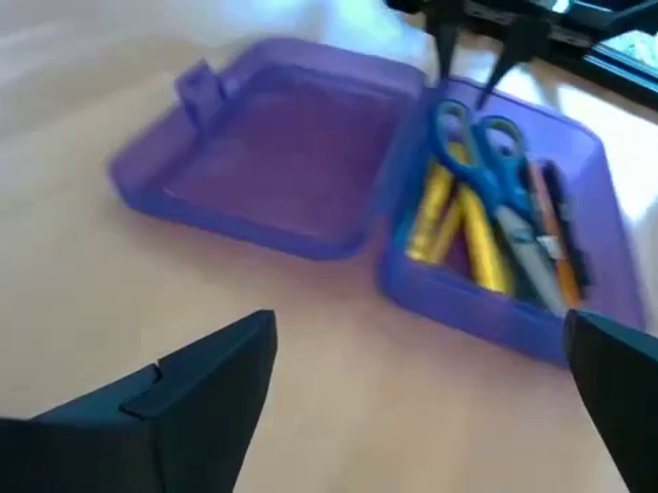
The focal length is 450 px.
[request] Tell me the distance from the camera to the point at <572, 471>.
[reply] around 19.4 cm
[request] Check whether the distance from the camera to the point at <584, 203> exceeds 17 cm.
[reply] yes
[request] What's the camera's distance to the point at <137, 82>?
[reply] around 31.9 cm
